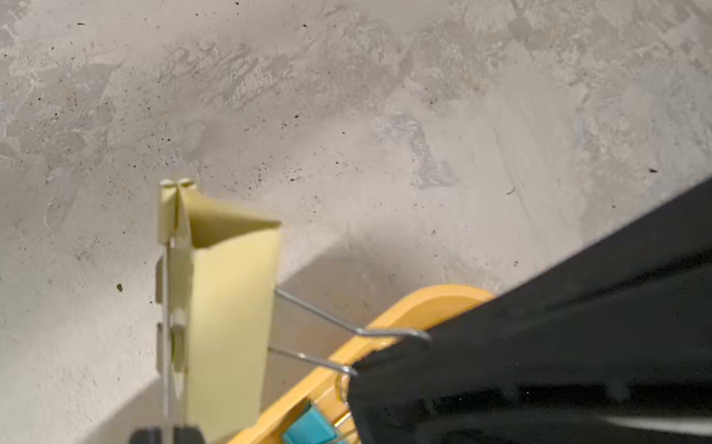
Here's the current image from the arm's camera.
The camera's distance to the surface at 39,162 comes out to 30 centimeters.
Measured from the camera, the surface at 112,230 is 30 centimeters away.
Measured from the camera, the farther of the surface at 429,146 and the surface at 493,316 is the surface at 429,146.
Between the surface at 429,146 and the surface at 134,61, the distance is 21 centimeters.
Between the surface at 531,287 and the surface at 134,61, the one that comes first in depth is the surface at 531,287.
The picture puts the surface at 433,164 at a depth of 39 centimeters.
